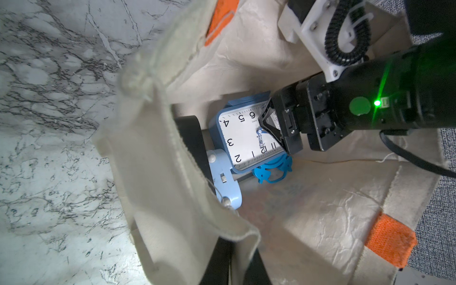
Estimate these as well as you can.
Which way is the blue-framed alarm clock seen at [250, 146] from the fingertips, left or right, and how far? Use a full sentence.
The lateral move that lines the hand up with the blue-framed alarm clock seen at [250, 146] is 2.9 cm to the right.

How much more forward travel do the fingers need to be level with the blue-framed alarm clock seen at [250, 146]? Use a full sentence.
The along-axis distance from the fingertips to the blue-framed alarm clock seen at [250, 146] works out to 16.9 cm.

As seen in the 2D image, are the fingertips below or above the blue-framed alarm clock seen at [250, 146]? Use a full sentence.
The fingertips appear below the blue-framed alarm clock seen at [250, 146] in the 2D image.

